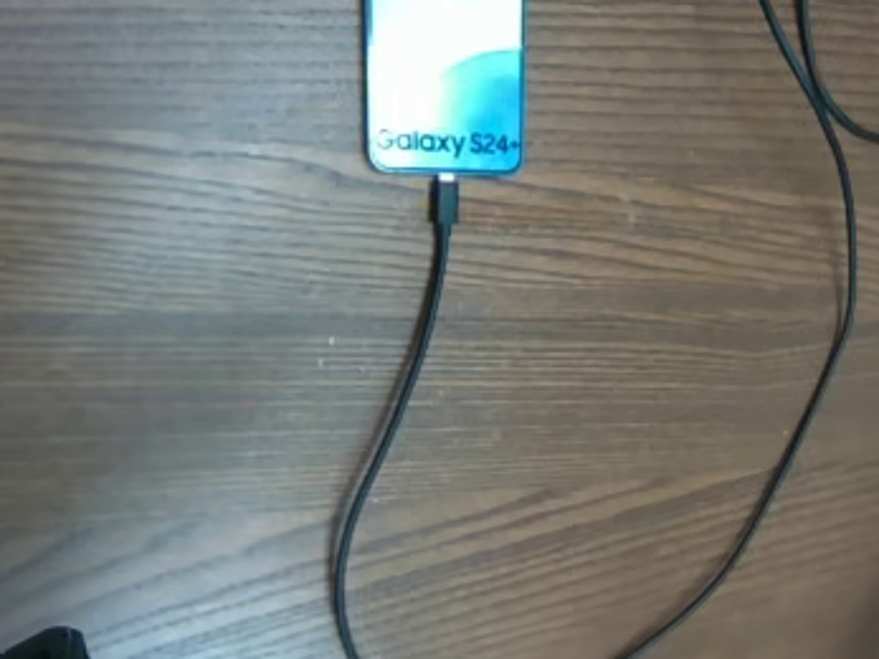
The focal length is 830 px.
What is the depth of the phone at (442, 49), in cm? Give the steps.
Actual span ≈ 7.3 cm
Edges: (368, 49), (523, 49)
Span in pixels = 523 - 368 = 155 px
Distance from the camera = focal length * actual span / span in pixels = 830 * 7.3 / 155 = 39.1 cm
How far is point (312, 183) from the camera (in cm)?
36.1
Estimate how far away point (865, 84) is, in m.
0.49
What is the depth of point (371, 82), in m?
0.36
